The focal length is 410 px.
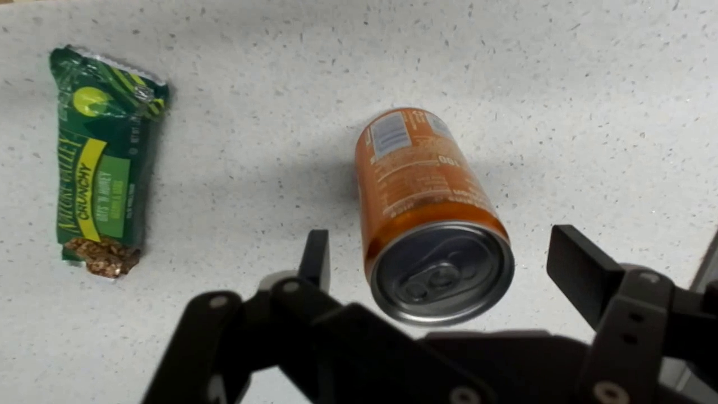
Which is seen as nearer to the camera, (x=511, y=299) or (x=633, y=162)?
(x=633, y=162)

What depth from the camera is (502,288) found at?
0.530 ft

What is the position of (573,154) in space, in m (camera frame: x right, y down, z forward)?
(0.127, -0.029, 0.246)

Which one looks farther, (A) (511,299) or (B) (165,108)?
(A) (511,299)

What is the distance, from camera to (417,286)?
0.159 m

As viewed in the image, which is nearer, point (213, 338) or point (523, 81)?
point (213, 338)

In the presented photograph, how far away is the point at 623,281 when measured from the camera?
0.118 m

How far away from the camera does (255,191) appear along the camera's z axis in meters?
0.247

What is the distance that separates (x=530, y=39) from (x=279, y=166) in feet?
0.494

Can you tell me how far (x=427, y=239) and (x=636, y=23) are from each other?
16.9cm

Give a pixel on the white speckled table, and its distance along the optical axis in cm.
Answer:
(252, 84), 21.4 cm

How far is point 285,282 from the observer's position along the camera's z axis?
11.6 cm

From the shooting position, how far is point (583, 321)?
0.316m

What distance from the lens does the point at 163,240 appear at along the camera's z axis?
0.262m

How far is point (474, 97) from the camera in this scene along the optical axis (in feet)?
0.739

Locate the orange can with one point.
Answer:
(429, 173)

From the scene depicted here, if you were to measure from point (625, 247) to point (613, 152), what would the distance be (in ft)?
0.256

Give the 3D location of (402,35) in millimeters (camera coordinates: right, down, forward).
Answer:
(20, -84, 207)

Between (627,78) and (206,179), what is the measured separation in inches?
9.54
